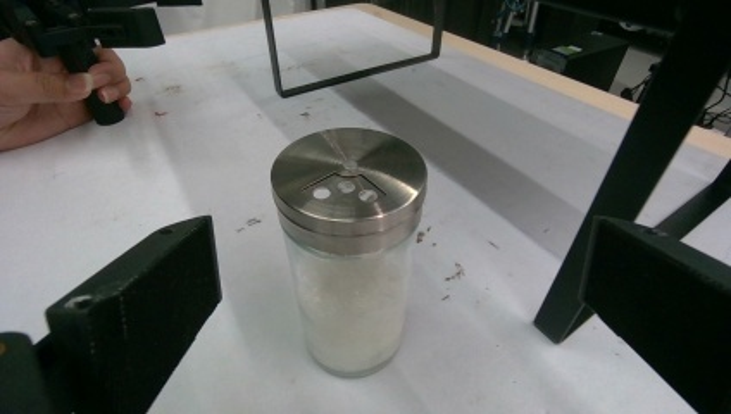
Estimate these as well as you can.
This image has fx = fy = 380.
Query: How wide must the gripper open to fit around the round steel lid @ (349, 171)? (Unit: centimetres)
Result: Approx. 4.4 centimetres.
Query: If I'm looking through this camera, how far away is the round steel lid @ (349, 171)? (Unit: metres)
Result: Approx. 0.117 metres.
